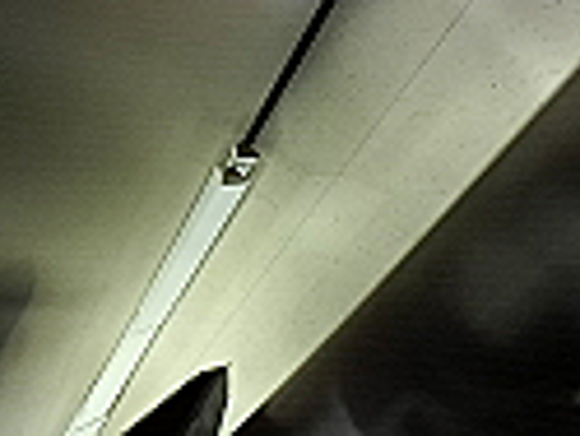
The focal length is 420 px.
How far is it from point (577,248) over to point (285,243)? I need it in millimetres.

700 millimetres

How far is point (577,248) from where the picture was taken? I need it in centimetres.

13 centimetres

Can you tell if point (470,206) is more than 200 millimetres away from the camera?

No

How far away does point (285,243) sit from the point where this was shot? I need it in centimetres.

82 centimetres

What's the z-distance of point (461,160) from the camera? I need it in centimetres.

63 centimetres

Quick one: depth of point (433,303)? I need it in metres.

0.15 metres

